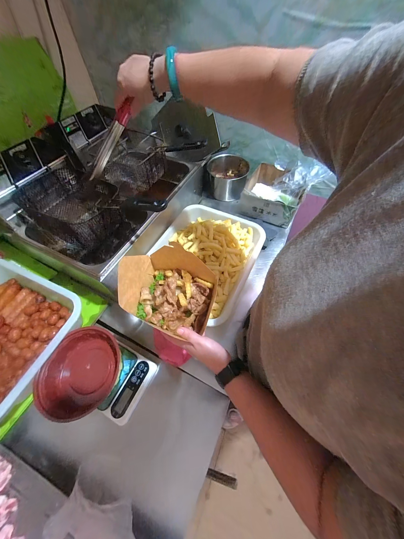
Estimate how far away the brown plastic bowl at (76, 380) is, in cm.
42.9
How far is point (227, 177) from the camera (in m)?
0.761
